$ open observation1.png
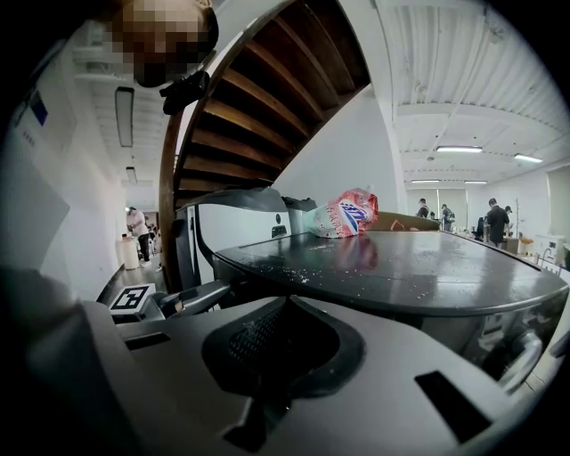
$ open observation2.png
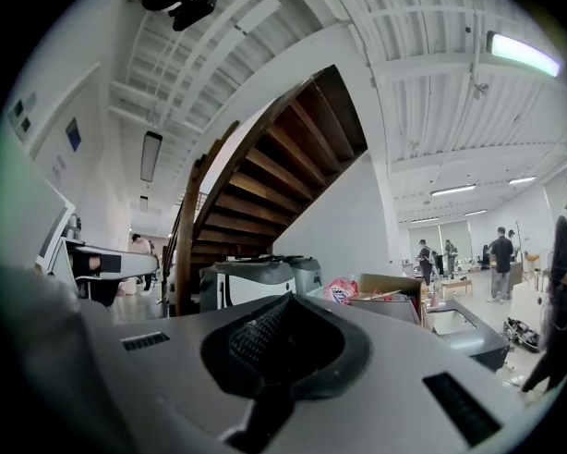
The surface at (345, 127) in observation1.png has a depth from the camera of 135 centimetres.
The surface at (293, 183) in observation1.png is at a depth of 185 centimetres.
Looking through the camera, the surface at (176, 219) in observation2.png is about 214 centimetres away.
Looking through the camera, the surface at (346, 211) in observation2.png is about 180 centimetres away.
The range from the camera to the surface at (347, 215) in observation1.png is 42 centimetres.
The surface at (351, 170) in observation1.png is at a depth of 143 centimetres.
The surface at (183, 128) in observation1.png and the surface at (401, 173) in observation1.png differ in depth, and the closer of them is the surface at (183, 128) in observation1.png.
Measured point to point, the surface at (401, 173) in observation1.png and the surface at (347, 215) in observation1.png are 200 centimetres apart.
